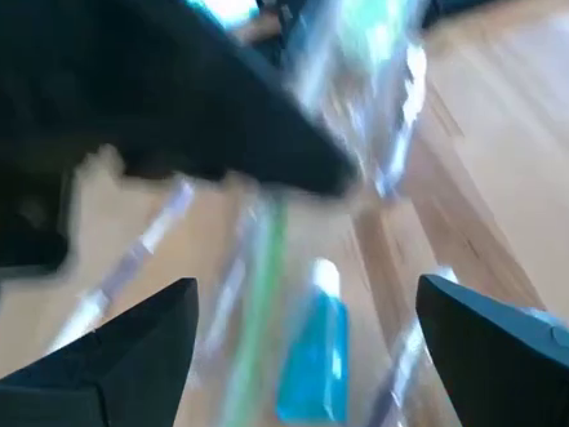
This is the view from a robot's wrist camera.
Quick one: depth of the surface at column 244, row 285? A rough figure will do.
=> 29 cm
Say how far the surface at column 350, row 410 is from the surface at column 244, row 285. A rough figure will do.
=> 11 cm
The surface at column 350, row 410 further away than the surface at column 170, row 234? (Y/N)
=> N
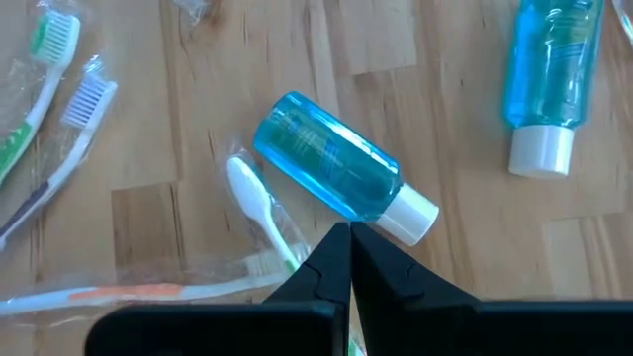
Quick one: depth of the surface at column 245, row 89? A rough figure will do.
=> 17 cm
Say how far the surface at column 377, row 287 is from the surface at column 425, row 80. A rough figure will do.
=> 12 cm
The surface at column 381, row 335 further away than the surface at column 63, row 72? (Y/N)
=> N
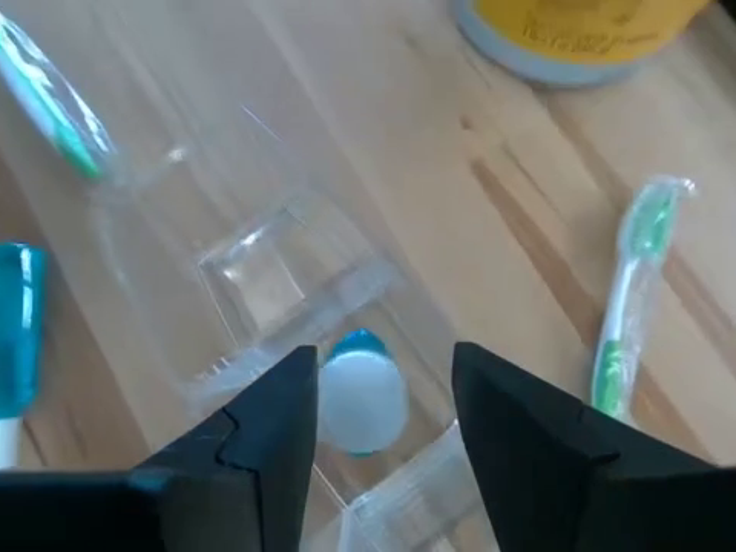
Quick one: depth of the surface at column 505, row 388? A rough figure will do.
=> 8 cm
Say how far the surface at column 374, row 456 is from the surface at column 103, row 416. A rough figure will do.
=> 11 cm
The surface at column 238, row 52 further away than the surface at column 0, row 353? (Y/N)
=> Y
